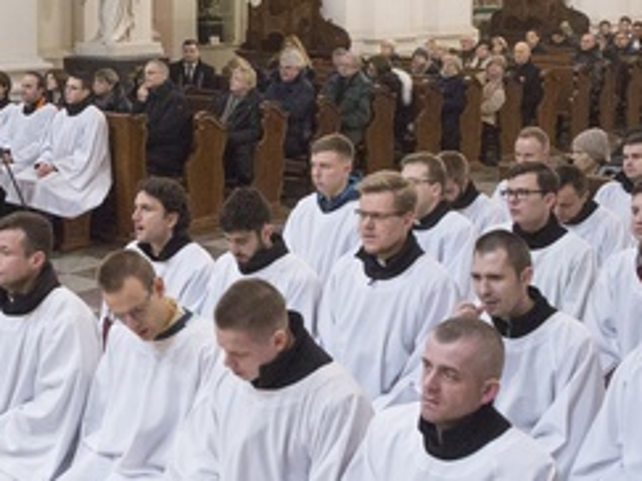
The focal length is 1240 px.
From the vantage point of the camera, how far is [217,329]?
3.35 metres

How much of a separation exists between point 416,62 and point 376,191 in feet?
32.4

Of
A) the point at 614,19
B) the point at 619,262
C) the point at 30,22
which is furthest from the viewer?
the point at 614,19

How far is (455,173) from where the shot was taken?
6.36 metres

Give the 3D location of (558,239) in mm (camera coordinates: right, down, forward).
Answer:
(1010, -15, 5491)

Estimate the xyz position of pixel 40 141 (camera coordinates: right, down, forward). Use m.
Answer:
(-2.36, -0.83, 10.20)

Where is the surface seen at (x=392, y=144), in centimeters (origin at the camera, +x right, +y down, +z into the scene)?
(72, -100, 1281)

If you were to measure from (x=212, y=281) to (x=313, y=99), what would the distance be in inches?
265

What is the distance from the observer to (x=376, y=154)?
12496mm

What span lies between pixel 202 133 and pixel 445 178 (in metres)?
4.31

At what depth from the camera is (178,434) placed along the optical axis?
3.82 meters

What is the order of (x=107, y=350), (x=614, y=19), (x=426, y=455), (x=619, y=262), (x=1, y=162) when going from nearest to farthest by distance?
(x=426, y=455) < (x=107, y=350) < (x=619, y=262) < (x=1, y=162) < (x=614, y=19)

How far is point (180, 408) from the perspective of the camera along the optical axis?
12.9 ft

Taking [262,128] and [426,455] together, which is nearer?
[426,455]

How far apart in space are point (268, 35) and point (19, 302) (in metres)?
13.0

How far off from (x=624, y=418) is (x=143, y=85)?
713 cm

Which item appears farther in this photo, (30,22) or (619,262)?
(30,22)

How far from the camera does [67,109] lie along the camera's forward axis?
10.00 metres

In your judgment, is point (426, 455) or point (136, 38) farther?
point (136, 38)

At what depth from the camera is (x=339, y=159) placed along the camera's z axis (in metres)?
5.82

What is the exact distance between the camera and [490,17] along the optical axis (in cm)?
2404

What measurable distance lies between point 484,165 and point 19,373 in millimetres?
10788

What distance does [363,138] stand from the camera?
12.3 meters
